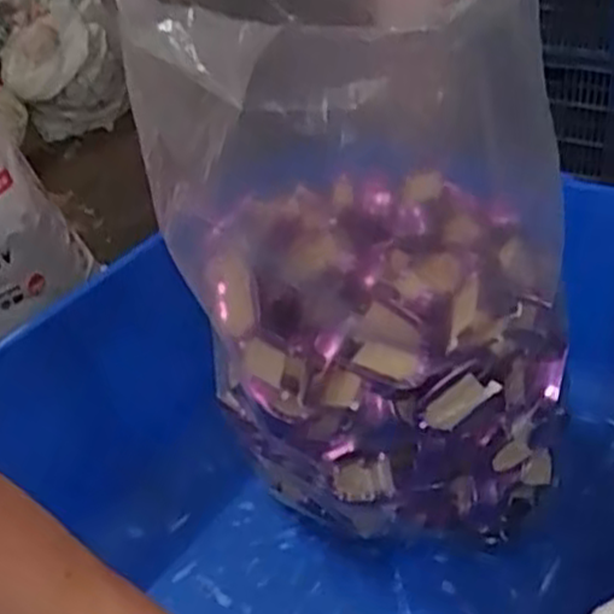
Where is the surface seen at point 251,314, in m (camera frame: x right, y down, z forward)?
(-0.038, 0.005, 0.590)

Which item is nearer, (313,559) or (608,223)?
(313,559)

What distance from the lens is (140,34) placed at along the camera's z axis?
1.427 ft

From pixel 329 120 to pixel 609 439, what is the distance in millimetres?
456

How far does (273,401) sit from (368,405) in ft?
0.216

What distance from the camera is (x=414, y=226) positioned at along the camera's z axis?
0.600 m

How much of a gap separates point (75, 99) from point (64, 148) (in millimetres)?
153

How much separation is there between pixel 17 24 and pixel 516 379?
2232 mm

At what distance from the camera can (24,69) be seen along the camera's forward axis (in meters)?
2.245

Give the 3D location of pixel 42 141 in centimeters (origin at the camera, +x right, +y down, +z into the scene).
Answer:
(-71.0, -44.6, 233.0)

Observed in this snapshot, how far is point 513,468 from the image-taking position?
56.9cm

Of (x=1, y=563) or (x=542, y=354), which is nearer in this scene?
(x=1, y=563)

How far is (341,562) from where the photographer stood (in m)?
0.645

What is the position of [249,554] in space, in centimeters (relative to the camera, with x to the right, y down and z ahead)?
(-4.6, 19.7, 67.1)

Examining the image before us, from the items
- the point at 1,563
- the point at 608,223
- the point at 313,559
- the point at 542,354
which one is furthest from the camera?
the point at 608,223

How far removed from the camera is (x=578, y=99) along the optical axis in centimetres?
194.2

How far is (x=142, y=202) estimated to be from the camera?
2262mm

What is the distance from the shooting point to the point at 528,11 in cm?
40.2

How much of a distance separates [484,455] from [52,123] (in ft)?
6.672

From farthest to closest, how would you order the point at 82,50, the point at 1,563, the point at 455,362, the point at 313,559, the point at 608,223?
the point at 82,50, the point at 608,223, the point at 313,559, the point at 455,362, the point at 1,563

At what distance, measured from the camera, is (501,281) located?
1.821ft

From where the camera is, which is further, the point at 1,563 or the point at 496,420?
the point at 496,420

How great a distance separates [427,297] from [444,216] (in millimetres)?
135
